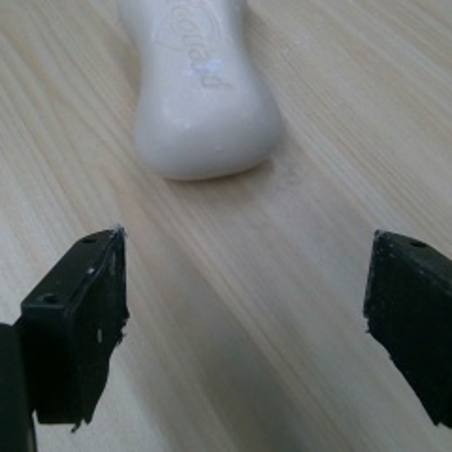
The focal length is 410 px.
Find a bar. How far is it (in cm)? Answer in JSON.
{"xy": [204, 85], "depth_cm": 13.3}
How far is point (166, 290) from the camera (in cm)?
14.3
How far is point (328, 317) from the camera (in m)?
0.140
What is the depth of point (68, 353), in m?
0.068
